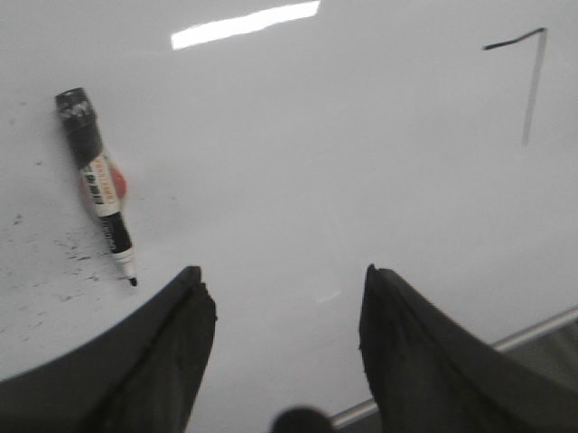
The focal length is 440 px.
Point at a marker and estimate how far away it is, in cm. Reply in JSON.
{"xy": [77, 113], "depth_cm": 26.7}
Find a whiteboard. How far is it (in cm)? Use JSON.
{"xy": [293, 153], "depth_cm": 34.4}
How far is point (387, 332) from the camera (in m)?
0.10
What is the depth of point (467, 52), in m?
0.36
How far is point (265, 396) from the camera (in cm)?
40.2
